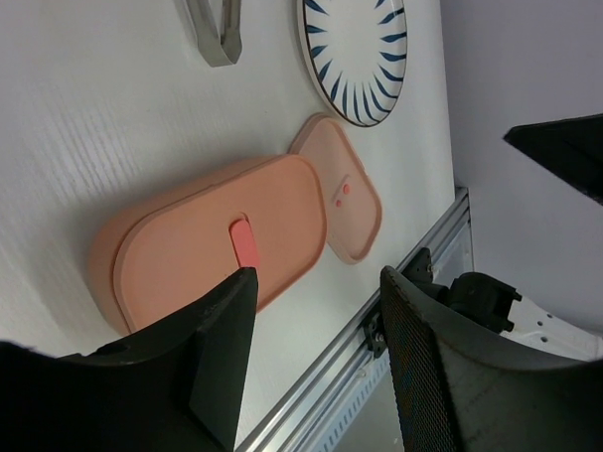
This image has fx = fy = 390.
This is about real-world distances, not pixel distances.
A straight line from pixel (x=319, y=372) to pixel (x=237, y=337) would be 36 cm long.
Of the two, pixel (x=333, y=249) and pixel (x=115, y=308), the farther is pixel (x=333, y=249).
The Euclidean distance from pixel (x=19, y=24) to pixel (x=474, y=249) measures 82 cm.
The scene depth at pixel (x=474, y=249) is 82 cm.
